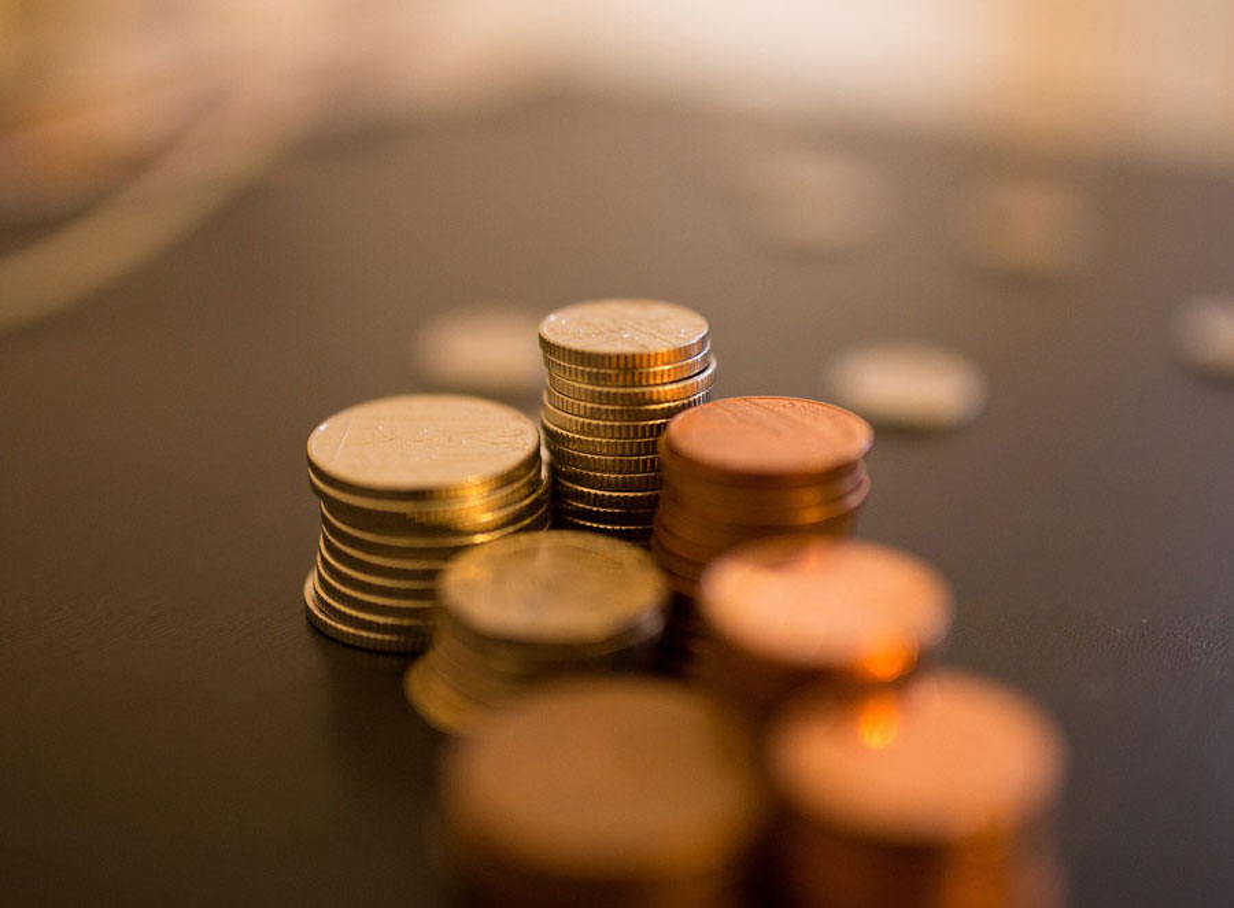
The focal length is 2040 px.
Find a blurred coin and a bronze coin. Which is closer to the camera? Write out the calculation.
Blurred coin: at (906, 386), depth ≈ 24.6 cm
Bronze coin: at (768, 436), depth ≈ 16.9 cm
Comparison: 16.9 < 24.6
Closer to the camera: bronze coin
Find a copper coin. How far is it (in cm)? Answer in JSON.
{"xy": [603, 785], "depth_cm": 13.5}
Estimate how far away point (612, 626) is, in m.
0.154
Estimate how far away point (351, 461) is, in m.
0.177
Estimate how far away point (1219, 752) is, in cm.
16.8
